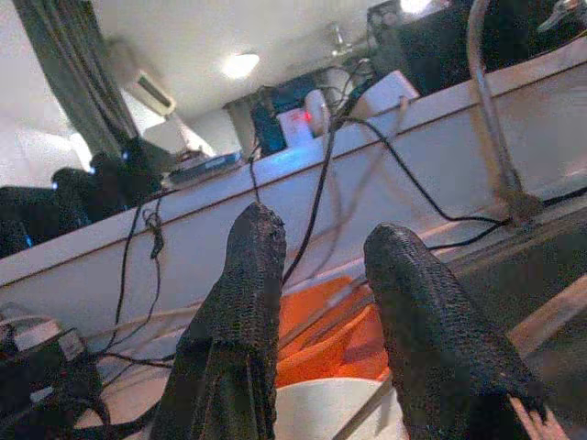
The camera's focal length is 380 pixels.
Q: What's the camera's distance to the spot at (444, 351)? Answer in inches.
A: Maybe 2.4in.
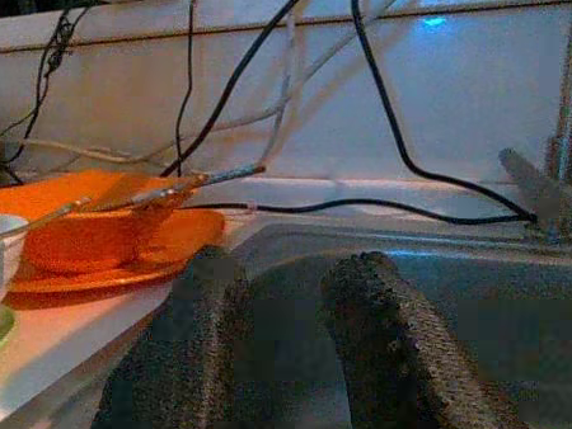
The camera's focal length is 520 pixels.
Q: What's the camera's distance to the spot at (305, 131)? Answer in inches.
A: Maybe 21.5in.
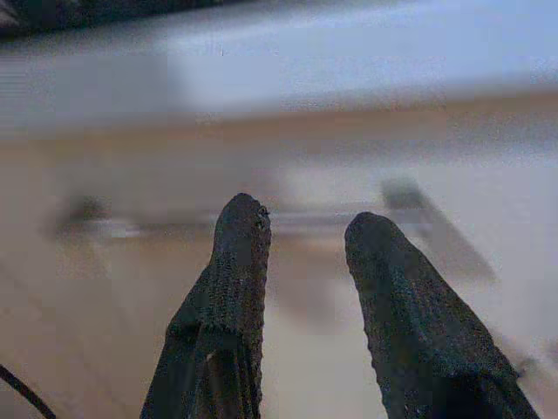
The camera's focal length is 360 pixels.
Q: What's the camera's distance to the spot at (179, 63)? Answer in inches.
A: Maybe 5.3in.
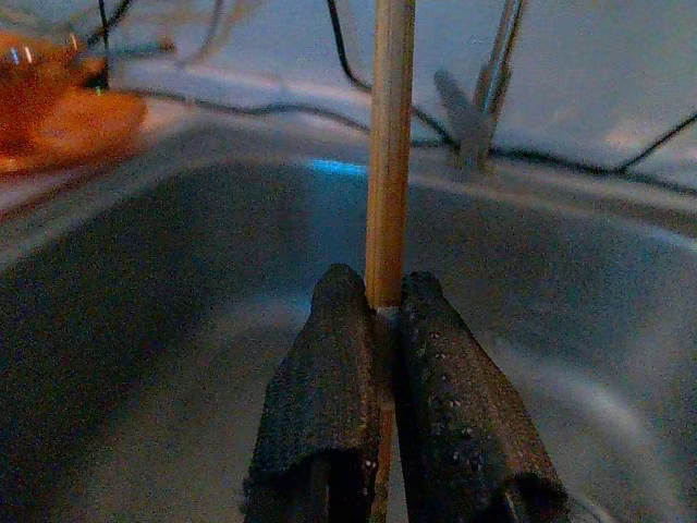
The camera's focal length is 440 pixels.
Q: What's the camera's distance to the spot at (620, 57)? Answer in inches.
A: Maybe 15.1in.
